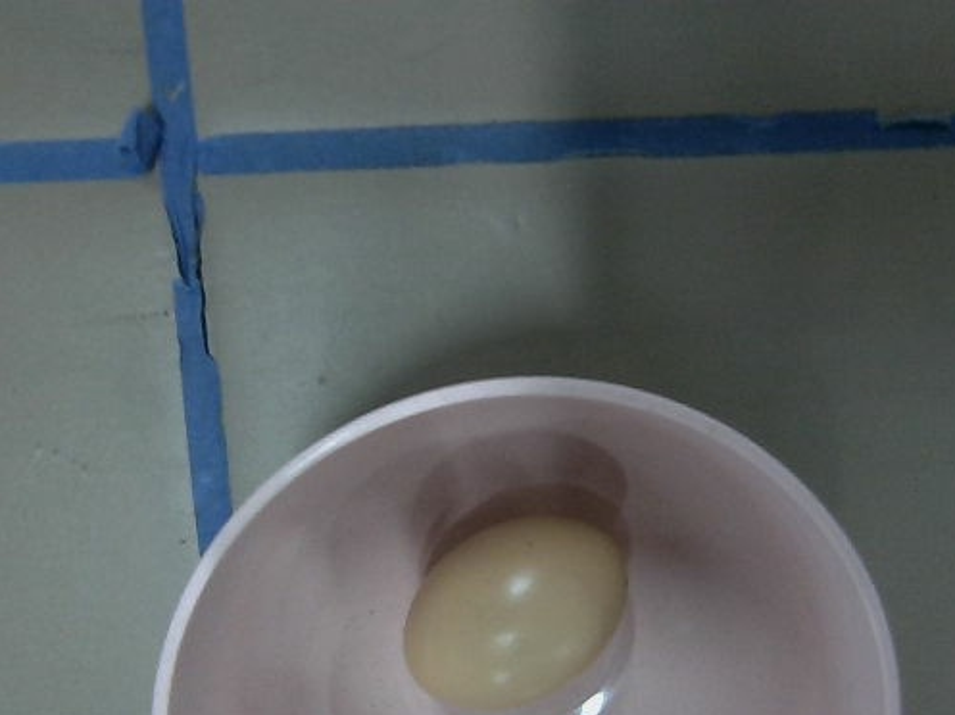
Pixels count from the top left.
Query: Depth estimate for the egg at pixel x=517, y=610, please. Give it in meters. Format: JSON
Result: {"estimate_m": 0.205}
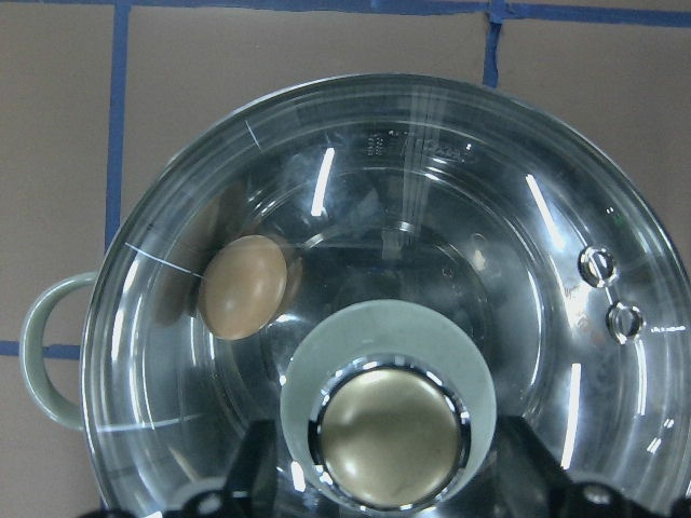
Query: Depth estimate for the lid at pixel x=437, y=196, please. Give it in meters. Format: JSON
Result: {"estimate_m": 0.267}
